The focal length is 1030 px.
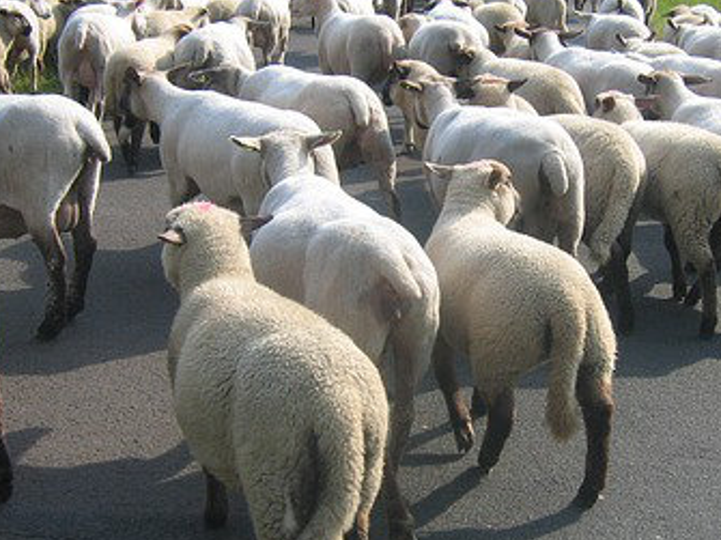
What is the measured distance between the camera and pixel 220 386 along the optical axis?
406cm

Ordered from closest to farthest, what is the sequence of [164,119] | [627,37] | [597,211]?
1. [597,211]
2. [164,119]
3. [627,37]

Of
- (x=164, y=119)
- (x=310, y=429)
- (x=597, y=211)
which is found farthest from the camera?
(x=164, y=119)

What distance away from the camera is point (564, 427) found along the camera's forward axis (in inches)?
187

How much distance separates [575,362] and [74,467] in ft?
8.92

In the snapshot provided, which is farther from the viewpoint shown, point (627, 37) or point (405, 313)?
point (627, 37)

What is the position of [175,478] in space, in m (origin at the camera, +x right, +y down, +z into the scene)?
(-0.95, 1.08, 5.50)

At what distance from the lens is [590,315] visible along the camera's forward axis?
15.9 ft

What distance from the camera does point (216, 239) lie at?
195 inches

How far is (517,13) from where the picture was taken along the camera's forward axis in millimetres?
13800

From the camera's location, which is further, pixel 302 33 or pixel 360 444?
pixel 302 33

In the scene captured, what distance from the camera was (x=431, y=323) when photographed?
4849 mm

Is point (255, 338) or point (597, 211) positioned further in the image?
point (597, 211)

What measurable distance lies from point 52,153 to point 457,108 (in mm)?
3003

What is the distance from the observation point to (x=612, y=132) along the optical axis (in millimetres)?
7172

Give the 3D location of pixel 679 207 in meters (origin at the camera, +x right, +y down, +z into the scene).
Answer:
(2.23, -0.43, 7.00)

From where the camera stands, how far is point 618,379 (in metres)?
6.48

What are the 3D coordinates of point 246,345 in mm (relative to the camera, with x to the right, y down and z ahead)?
(-433, 287, 4025)

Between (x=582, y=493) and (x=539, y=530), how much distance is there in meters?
0.34

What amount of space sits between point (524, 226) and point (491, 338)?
2.31m

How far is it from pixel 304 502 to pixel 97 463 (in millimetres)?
2329

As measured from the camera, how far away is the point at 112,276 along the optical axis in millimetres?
8522

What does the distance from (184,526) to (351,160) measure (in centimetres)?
440
